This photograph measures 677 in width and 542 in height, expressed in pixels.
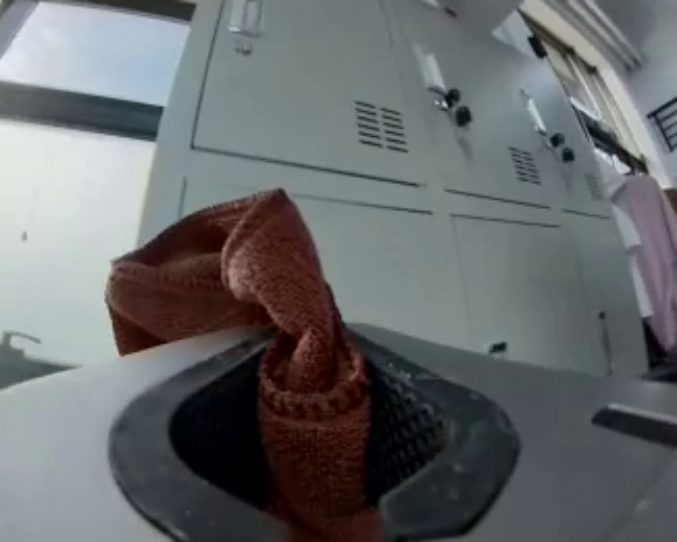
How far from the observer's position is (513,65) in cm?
58.1

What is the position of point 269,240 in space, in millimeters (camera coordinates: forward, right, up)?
(89, -20, 8)

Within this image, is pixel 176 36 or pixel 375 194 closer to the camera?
pixel 375 194

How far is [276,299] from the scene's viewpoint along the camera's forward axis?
86mm

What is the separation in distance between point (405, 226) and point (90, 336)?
2.858 ft

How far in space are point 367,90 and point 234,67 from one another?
0.551ft

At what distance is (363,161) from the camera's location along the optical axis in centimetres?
31.7

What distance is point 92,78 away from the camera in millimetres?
802

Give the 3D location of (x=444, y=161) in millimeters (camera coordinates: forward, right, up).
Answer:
(378, 138, 133)

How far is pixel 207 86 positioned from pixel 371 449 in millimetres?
305

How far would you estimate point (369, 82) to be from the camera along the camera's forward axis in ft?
1.15

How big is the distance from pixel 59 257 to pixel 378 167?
0.91m

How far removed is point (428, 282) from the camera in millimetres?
324

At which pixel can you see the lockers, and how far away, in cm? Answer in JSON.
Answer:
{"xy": [336, 115], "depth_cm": 31.2}

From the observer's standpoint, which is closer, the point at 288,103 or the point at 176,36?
the point at 288,103

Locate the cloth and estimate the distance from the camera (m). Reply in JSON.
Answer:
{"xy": [315, 440], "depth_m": 0.078}

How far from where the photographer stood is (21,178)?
0.66m

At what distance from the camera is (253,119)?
26.5cm

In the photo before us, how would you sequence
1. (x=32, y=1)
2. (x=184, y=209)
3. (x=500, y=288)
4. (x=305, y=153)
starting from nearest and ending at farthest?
(x=184, y=209)
(x=305, y=153)
(x=500, y=288)
(x=32, y=1)
